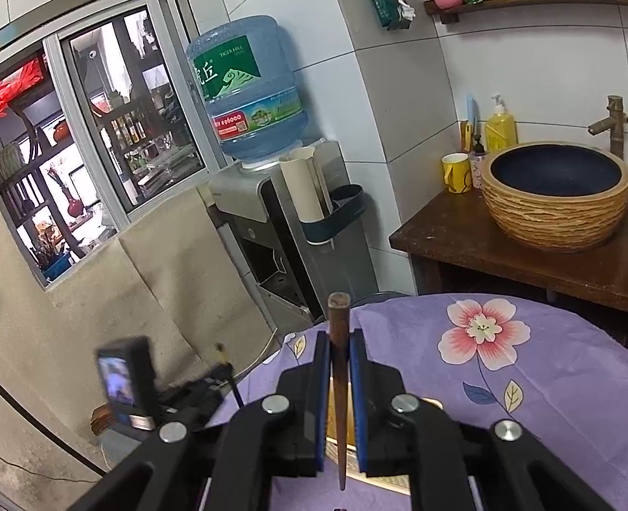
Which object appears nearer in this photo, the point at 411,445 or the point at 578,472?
the point at 411,445

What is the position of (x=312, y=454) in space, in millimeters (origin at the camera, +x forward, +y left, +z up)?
(67, 1, -45)

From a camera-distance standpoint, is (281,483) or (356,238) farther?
(356,238)

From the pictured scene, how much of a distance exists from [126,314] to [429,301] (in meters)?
0.90

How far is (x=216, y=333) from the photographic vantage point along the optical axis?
117.1 cm

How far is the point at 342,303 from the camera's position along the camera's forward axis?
111 millimetres

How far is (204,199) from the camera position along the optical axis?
3.446ft

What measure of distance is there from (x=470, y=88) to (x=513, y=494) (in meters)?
1.11

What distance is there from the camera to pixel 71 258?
0.88m

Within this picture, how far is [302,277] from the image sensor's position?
3.097ft

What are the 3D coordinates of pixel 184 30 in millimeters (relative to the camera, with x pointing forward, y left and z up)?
(854, 441, 730)

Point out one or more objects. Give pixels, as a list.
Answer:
- brown wooden chopstick (340,376)
- water dispenser (287,234)

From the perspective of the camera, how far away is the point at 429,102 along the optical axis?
34.50 inches

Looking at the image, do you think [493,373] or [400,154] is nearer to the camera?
[493,373]

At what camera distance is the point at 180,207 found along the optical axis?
100.7cm

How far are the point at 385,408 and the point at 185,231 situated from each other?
1.05 metres

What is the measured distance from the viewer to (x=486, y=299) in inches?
21.77

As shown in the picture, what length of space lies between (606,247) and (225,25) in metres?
1.03
